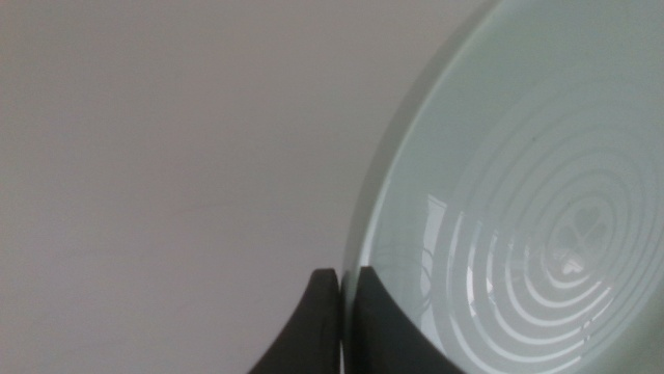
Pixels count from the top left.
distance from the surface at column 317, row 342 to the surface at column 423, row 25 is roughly 15.6cm
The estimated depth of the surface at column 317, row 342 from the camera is 8.6cm.
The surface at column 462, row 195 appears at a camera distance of 13.1cm.
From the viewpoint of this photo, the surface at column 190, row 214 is 19.3cm away.
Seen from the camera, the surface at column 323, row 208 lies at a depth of 20.6cm.
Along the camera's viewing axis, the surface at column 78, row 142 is 17.8cm out.
